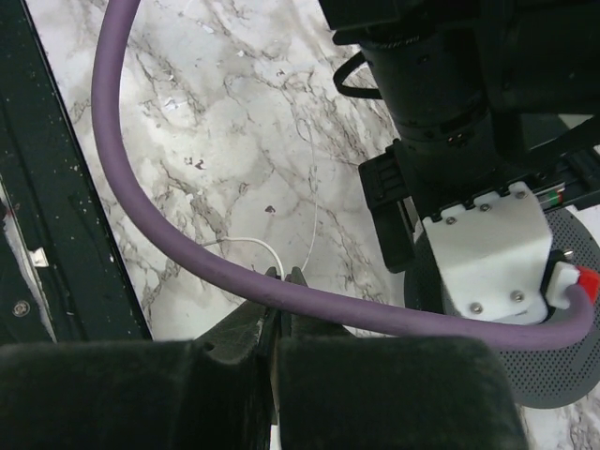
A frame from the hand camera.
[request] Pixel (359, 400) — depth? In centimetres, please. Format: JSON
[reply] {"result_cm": 3}
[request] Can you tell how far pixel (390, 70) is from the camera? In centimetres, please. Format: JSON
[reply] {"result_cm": 17}
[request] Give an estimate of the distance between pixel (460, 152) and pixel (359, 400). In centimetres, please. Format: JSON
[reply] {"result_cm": 20}
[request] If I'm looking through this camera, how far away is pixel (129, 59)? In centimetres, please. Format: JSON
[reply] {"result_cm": 36}
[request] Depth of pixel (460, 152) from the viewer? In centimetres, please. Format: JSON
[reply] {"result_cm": 20}
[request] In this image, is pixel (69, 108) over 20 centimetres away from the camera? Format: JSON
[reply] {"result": true}
